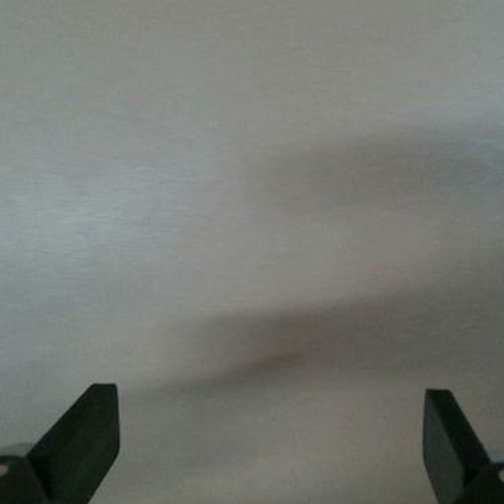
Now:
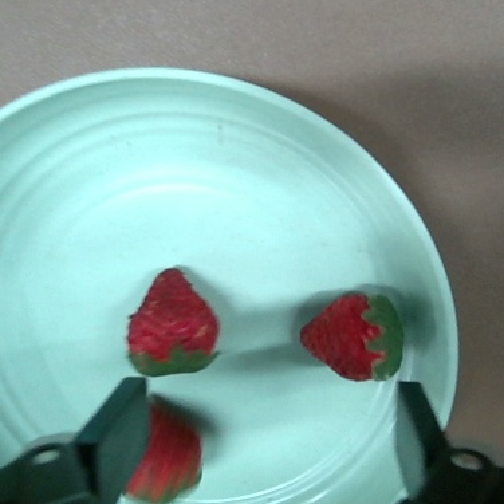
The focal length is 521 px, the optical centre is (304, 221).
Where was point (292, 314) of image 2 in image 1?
out of view
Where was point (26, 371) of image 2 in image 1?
out of view
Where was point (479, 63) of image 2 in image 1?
[221, 489]
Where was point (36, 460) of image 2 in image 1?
on the gripper
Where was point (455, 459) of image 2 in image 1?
on the gripper
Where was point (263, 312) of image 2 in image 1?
out of view
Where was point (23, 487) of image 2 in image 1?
on the gripper
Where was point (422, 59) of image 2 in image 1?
[177, 488]
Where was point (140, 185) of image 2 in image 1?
out of view
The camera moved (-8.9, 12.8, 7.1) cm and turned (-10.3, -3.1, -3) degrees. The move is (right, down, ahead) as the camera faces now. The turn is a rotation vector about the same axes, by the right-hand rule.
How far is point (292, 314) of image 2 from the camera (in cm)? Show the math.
In image 1: out of view, so can't triangulate
Depth ≈ 19.6 cm
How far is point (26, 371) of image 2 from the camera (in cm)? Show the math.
In image 1: out of view, so can't triangulate
Depth ≈ 20.4 cm
